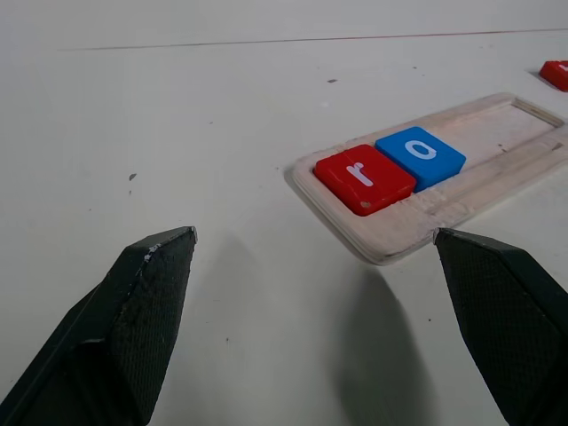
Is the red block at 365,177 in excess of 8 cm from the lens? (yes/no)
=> Yes
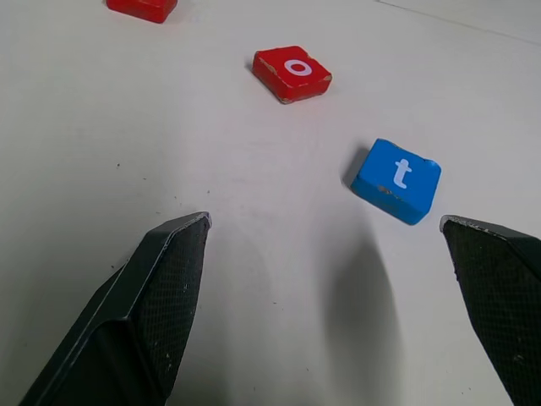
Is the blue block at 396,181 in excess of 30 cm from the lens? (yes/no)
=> No
